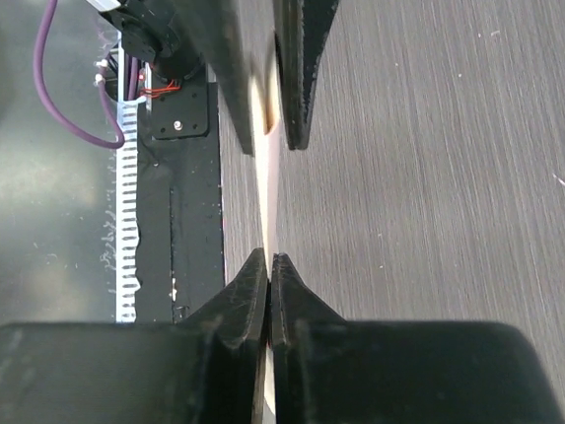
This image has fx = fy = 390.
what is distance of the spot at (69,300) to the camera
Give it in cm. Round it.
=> Roughly 44 centimetres.
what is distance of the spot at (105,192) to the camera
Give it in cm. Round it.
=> Roughly 46 centimetres.
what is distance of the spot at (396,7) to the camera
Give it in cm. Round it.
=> Roughly 47 centimetres.
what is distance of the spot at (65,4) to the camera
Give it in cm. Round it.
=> Roughly 51 centimetres.
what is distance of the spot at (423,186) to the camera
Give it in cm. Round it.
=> Roughly 43 centimetres.
